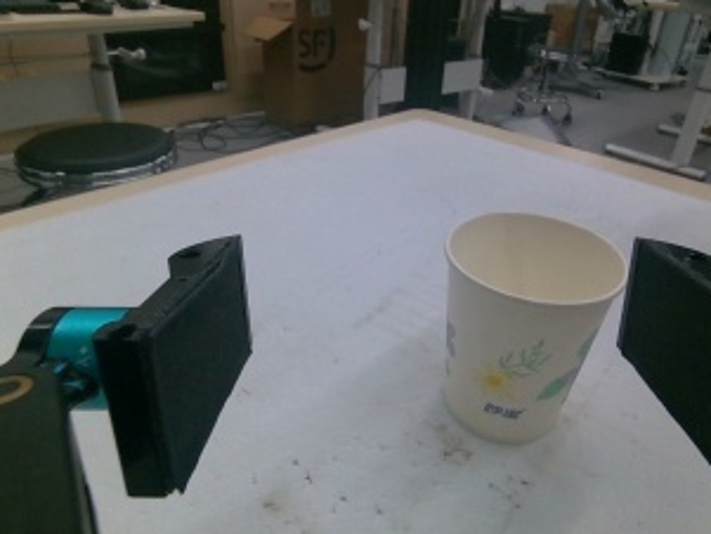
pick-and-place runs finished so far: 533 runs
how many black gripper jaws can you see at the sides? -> two of them
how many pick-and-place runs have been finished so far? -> 533 runs have been finished so far.
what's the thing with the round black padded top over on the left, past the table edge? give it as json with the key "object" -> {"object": "stool"}
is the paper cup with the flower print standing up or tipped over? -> it's standing upright.
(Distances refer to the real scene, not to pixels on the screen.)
Kindly provide the distance between the spot at pixel (46, 464) and the spot at pixel (709, 98). -> Around 2.811 meters.
